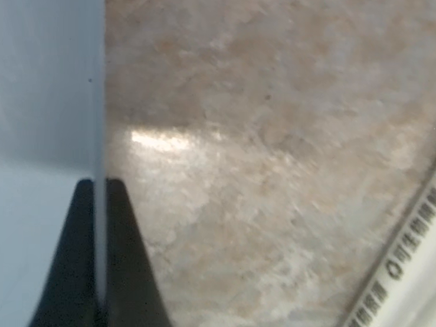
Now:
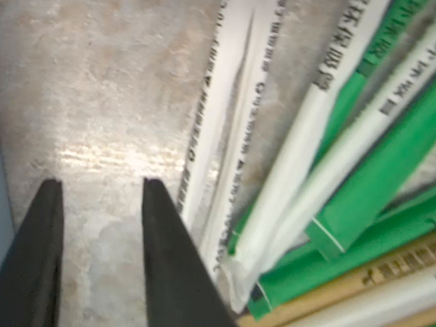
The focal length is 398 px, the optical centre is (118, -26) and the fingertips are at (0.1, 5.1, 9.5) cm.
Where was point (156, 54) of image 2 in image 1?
[366, 126]
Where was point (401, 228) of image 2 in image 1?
out of view
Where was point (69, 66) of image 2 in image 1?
[227, 125]
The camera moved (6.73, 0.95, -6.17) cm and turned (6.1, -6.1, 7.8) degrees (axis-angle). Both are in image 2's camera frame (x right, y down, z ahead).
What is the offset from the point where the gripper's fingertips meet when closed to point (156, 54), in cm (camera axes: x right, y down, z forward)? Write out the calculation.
In image 1: (366, 126)
Lens distortion: small
Corrected for the turn = (366, 126) rotated by (-6.1, 6.1, -7.8) degrees = (467, 148)
Shift in x = 467 - 156 = 311 px
Pixels from centre = 467 - 118 = 349 px
Depth = (focal length · move right - pixels from centre · move ahead) / shift = (398 · 6.73 - 349 · (-6.17)) / 311 = (2678.54 - (-2153.33)) / 311 = 4831.87 / 311 = 15.5 cm
Right of the camera ≈ 1.5 cm
Down from the camera ≈ 2.9 cm
From the fingertips = (right, down, depth) - fingertips = (1.5, 2.9, 15.5) - (0.1, 5.1, 9.5) = (1.4, -2.2, 6.0) cm
Is that point where the fingertips would close? no
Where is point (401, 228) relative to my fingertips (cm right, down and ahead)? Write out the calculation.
In image 1: out of view, so can't triangulate
Depth ≈ 14.1 cm
Right of the camera ≈ 10.1 cm
Down from the camera ≈ 8.4 cm
From the fingertips = (right, down, depth) - fingertips = (10.1, 8.4, 14.1) - (0.1, 5.1, 9.5) = (10.0, 3.3, 4.6) cm
Is that point where the fingertips would close? no
